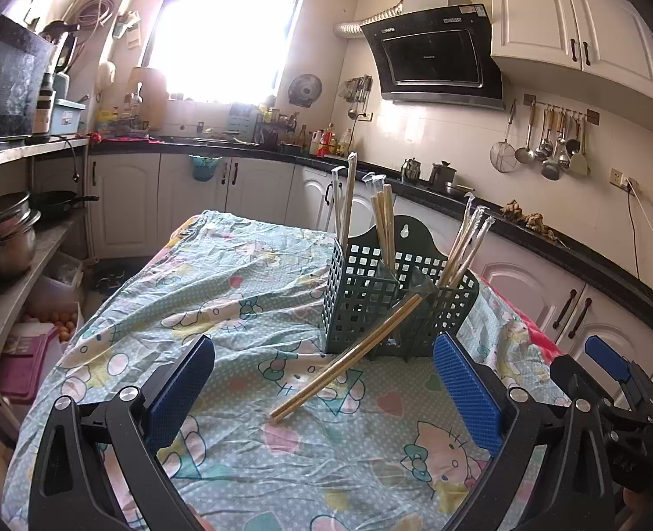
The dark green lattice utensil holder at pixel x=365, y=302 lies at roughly 28.1 cm from the camera.
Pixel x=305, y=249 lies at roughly 58.8 cm from the camera.
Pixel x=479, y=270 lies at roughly 77.4 cm from the camera.
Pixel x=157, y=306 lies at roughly 28.8 cm from the camera.
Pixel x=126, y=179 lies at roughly 105.9 cm from the camera.
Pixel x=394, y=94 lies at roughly 150.0 cm from the camera.
